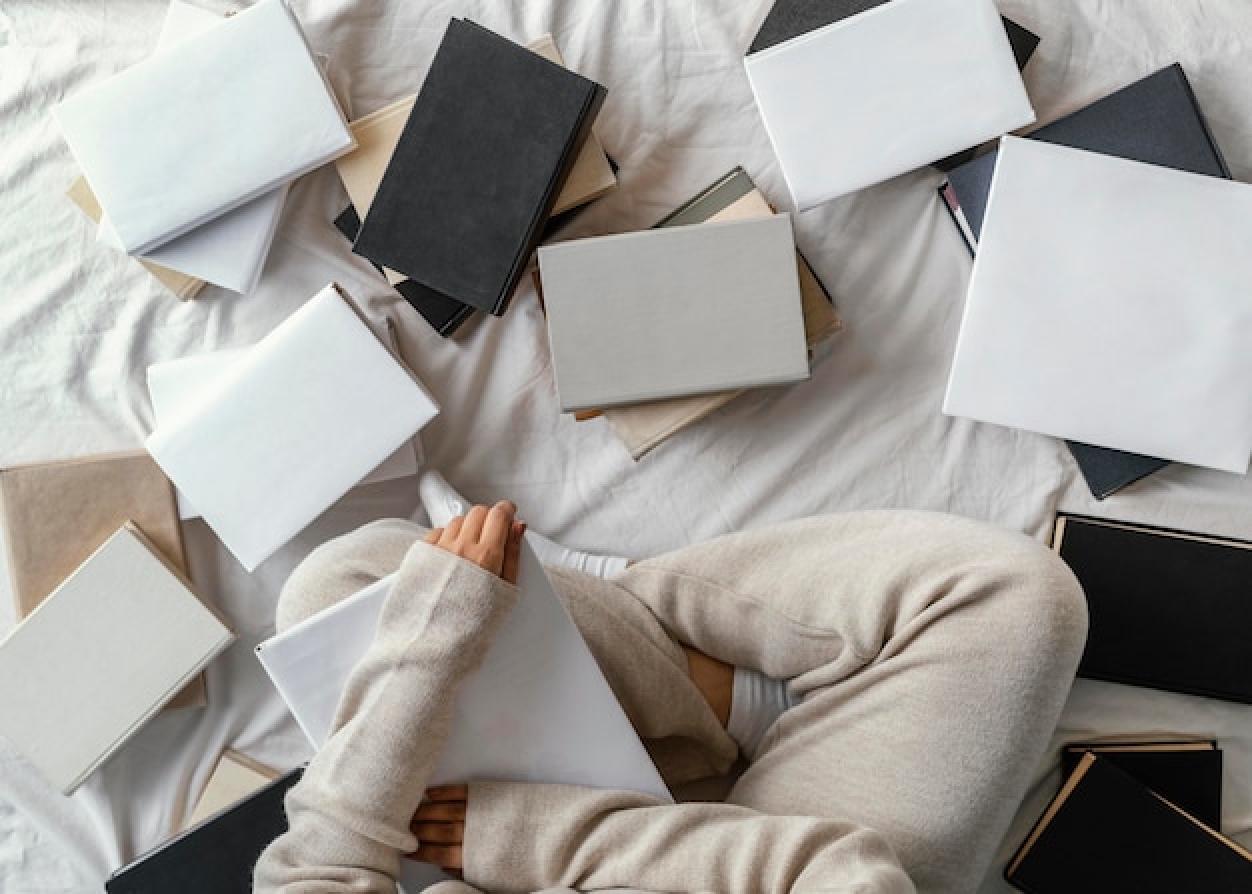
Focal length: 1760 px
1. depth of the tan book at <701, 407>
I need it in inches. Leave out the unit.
60
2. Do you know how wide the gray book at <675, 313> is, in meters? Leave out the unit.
0.14
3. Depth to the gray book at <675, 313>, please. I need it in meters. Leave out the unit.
1.50
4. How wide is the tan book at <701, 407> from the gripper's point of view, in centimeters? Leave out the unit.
17
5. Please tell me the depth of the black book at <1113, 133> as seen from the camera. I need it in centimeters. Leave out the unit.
155
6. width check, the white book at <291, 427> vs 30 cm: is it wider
no
